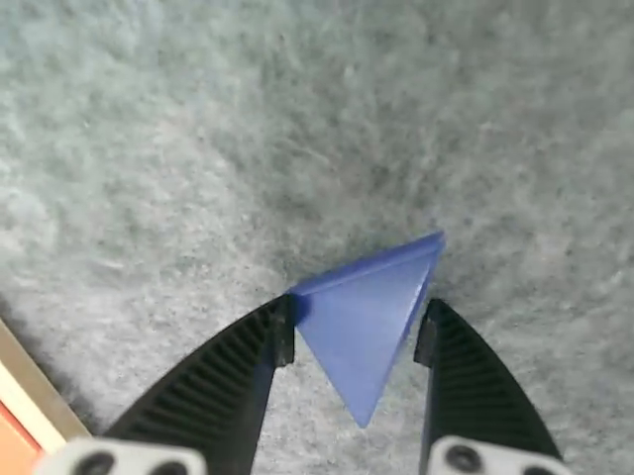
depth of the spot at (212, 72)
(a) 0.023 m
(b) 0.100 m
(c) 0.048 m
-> (b)
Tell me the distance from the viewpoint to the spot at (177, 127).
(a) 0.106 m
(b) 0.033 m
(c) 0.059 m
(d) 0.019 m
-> (a)
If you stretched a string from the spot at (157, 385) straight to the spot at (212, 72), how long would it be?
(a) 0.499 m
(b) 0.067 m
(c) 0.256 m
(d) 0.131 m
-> (b)
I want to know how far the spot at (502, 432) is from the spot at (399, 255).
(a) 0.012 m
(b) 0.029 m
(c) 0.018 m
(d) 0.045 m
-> (d)
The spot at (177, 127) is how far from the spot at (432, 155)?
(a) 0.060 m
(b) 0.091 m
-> (a)
